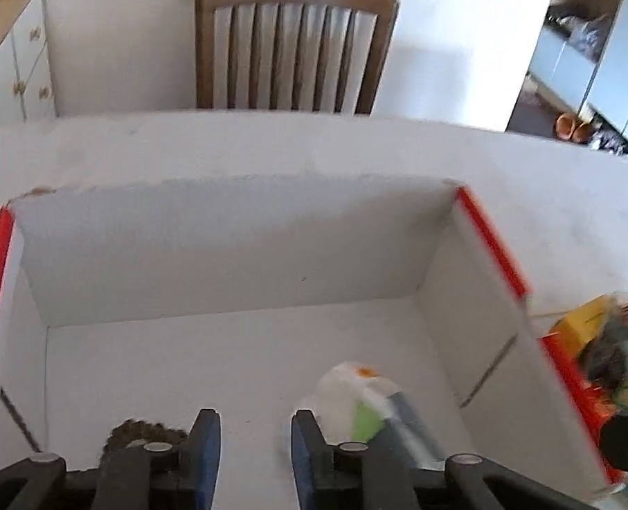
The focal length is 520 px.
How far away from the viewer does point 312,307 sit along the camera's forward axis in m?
0.375

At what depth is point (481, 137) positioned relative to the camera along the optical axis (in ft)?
2.061

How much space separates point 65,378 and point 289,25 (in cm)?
102.4

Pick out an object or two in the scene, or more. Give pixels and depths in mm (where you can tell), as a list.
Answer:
- dark beaded bracelet (140, 433)
- wooden chair (303, 46): 1153 mm
- white plastic bag (365, 398): 267 mm
- white cardboard box (234, 239): 318 mm

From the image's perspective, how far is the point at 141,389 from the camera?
0.303 meters

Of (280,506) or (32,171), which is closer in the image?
(280,506)

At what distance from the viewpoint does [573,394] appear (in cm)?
23.0

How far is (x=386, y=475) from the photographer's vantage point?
8.9 centimetres

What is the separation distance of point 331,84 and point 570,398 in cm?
111.0

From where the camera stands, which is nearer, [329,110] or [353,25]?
[353,25]

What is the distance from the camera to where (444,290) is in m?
0.356

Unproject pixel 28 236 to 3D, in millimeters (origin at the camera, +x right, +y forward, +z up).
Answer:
(-165, 268, 13)

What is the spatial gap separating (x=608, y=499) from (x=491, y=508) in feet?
1.044

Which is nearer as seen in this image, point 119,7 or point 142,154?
point 142,154

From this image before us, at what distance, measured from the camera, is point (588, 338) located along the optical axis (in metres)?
0.362

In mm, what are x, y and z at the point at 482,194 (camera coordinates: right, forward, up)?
(181, 533, 67)

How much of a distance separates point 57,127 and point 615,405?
1.940ft

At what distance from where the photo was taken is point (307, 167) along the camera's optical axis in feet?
1.659
